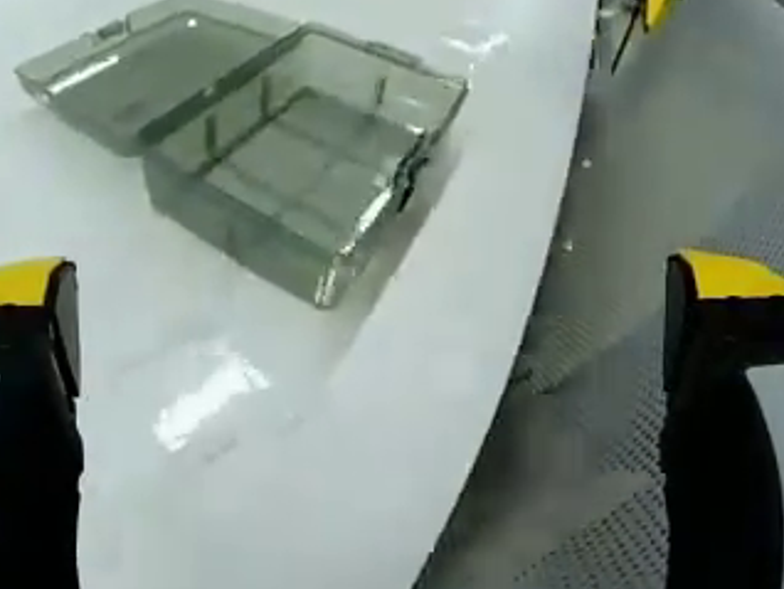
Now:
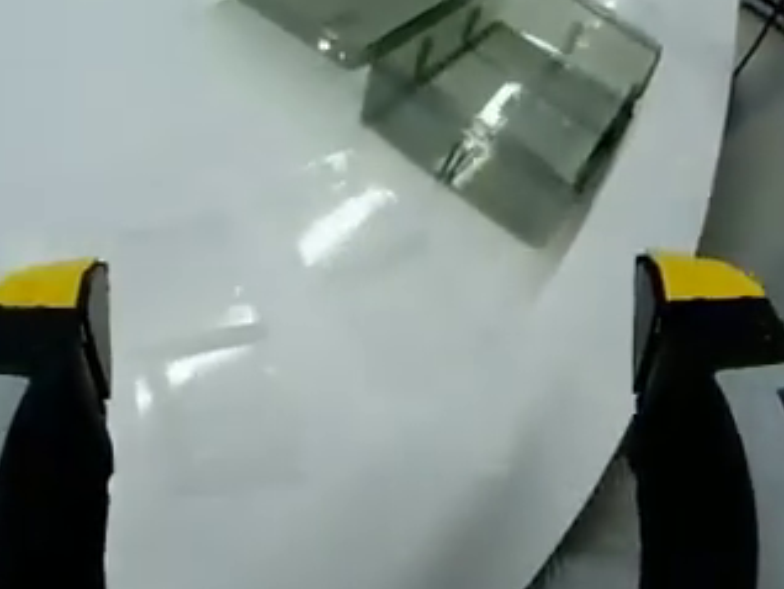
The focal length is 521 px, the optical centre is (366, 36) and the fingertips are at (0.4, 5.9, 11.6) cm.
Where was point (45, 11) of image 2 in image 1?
out of view
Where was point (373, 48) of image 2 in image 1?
[140, 137]
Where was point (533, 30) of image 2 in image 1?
[343, 90]
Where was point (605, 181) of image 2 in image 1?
[417, 229]
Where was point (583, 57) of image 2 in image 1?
[389, 110]
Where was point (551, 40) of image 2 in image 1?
[360, 97]
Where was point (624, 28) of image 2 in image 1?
[428, 73]
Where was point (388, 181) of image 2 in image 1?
[178, 266]
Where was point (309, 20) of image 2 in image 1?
[98, 117]
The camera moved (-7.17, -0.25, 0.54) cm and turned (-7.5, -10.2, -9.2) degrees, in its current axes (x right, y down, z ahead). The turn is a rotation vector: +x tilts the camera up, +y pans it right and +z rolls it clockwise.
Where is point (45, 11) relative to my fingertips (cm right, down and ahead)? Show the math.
Same point in image 1: out of view, so can't triangulate
Depth by eye: about 27.4 cm
Right of the camera: about -19.5 cm
Down from the camera: about -1.5 cm
From the fingertips = (right, down, depth) - fingertips = (-19.5, -1.5, 27.4) - (0.4, 5.9, 11.6) = (-19.9, -7.4, 15.8) cm
If I closed now, would that point be between the fingertips? no
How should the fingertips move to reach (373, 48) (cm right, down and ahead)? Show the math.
Same point in image 1: (140, 137)
Lens distortion: too large to triangulate
Depth by eye: about 24.6 cm
Right of the camera = (x - centre x) * depth / focal length = (373 - 366) * 24.6 / 521 = 0.3 cm
Down from the camera = (y - centre y) * depth / focal length = (48 - 36) * 24.6 / 521 = 0.6 cm
From the fingertips = (right, down, depth) - fingertips = (0.3, 0.6, 24.6) - (0.4, 5.9, 11.6) = (-0.1, -5.3, 13.0) cm
If I closed now, would that point be between the fingertips? no
